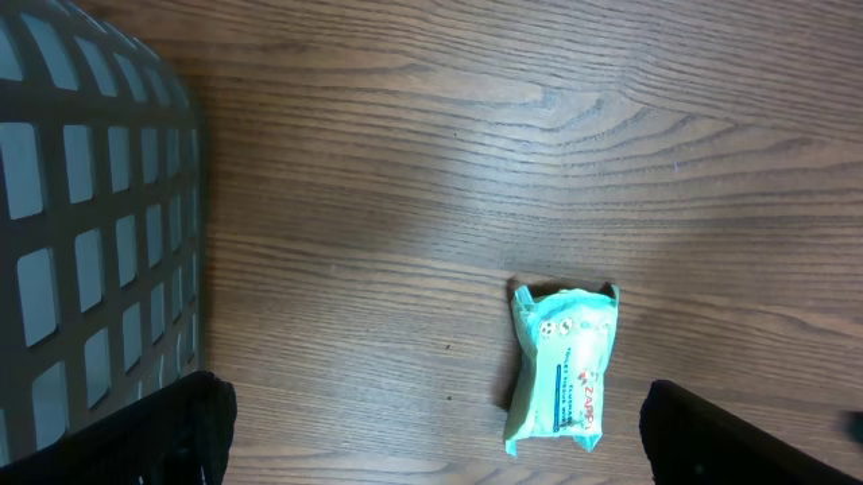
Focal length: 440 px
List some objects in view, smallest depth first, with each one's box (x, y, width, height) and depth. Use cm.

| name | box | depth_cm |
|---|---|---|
| gray plastic basket | [0, 0, 204, 465] | 15.1 |
| light blue snack packet | [504, 286, 115, 169] | 28.9 |

